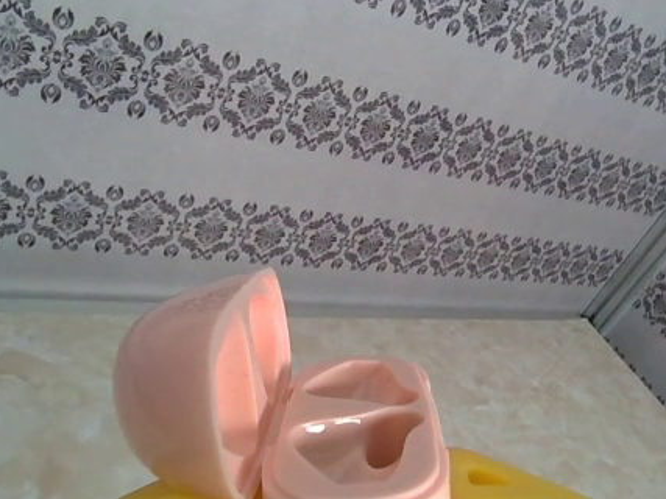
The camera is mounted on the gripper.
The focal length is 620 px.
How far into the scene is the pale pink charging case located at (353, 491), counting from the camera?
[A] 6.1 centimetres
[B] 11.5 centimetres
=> A
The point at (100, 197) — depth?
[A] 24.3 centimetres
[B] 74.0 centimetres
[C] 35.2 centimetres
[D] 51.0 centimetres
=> D
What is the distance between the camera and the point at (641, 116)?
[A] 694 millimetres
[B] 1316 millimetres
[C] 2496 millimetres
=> A
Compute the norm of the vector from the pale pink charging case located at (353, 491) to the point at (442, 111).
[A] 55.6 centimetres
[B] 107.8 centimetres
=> A
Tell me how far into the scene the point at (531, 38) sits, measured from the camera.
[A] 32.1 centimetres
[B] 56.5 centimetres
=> B
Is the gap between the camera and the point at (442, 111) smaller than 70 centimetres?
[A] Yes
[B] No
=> A
